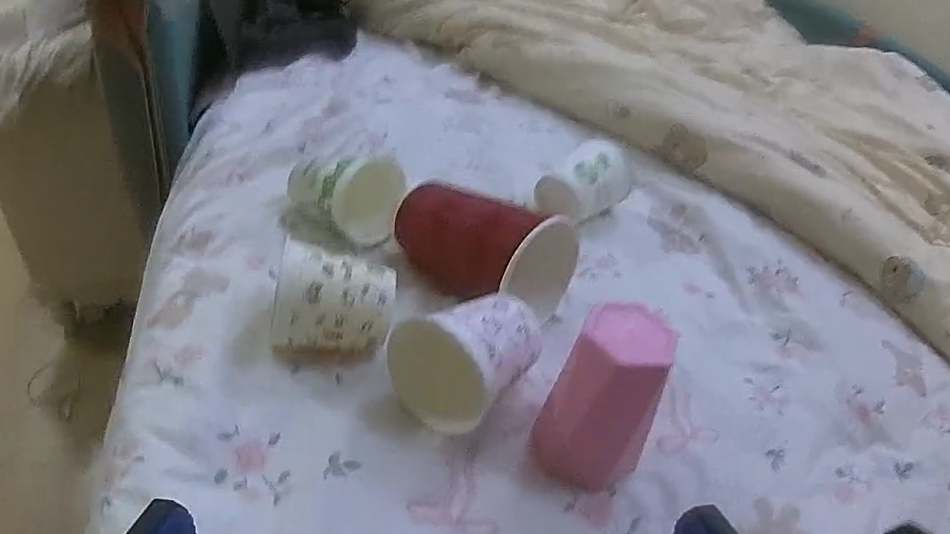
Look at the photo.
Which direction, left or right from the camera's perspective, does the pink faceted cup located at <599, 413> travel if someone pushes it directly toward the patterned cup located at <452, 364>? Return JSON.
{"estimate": "left"}

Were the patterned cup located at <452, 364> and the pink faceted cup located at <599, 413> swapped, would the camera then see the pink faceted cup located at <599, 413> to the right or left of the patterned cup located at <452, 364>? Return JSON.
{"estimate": "left"}

